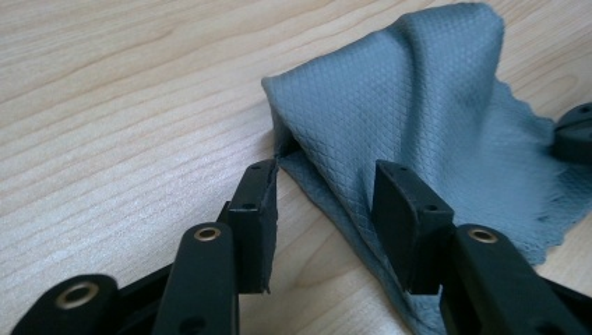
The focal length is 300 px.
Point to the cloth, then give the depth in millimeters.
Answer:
[405, 105], 121 millimeters

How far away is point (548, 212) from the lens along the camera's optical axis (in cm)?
12.6

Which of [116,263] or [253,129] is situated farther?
[253,129]

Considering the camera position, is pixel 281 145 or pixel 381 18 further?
pixel 381 18

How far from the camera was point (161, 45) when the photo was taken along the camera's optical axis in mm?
142

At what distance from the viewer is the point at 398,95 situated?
0.120 m

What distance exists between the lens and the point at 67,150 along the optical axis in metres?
0.113

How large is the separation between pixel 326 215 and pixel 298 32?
100mm

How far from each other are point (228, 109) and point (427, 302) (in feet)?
0.340

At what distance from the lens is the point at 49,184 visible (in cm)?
10.7

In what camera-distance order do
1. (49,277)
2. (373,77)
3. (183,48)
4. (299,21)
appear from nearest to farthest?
(49,277) → (373,77) → (183,48) → (299,21)

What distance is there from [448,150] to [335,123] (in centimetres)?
4.1

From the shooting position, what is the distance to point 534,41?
187 millimetres

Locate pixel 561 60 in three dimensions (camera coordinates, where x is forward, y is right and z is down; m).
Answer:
(0.182, 0.161, -0.065)

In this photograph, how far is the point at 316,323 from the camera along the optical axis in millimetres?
100

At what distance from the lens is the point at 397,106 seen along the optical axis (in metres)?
0.120

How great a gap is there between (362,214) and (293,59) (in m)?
0.088

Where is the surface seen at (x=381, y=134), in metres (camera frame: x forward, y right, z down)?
(0.104, 0.029, -0.011)
